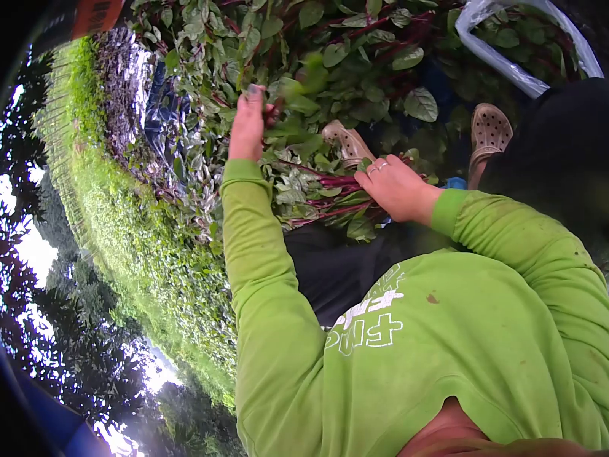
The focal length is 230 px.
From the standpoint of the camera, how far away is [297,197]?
559 millimetres

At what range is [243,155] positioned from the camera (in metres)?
0.342

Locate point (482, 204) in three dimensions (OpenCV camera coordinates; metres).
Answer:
(0.220, -0.030, 0.228)

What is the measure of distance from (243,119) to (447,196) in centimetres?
33.1

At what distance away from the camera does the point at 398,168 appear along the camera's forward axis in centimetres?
36.5

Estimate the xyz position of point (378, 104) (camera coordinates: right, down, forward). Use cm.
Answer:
(17.2, -30.4, 49.3)

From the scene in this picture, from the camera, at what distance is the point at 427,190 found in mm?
315

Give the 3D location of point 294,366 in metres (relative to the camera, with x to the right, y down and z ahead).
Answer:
(-0.015, 0.138, 0.206)

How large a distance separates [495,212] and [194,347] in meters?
6.849

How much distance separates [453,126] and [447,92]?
87 millimetres

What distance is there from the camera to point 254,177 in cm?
34.8

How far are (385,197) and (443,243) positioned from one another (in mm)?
126

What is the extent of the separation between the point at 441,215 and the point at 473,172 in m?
0.265

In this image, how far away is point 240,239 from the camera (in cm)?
33.4

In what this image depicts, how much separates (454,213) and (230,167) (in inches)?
13.19

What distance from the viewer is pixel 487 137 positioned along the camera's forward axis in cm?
37.1

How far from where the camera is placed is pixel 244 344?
0.820 ft

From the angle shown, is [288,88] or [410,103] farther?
[410,103]

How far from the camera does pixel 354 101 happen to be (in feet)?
1.663
